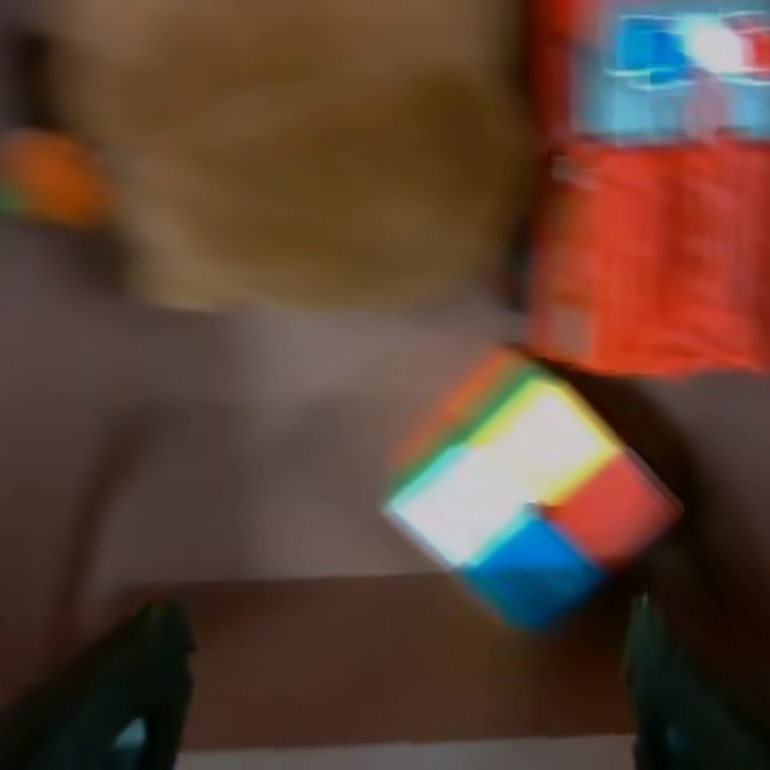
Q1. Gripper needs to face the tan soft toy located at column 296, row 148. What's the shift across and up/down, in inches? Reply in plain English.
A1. Go 0.8 in left and 2.2 in up.

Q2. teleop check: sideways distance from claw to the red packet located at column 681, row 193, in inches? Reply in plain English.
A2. 2.1 in right or so.

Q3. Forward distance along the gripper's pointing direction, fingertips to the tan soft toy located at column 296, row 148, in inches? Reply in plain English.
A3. Looks like 2.6 in.

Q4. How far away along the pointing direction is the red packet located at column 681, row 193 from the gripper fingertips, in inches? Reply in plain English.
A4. Around 2.7 in forward.

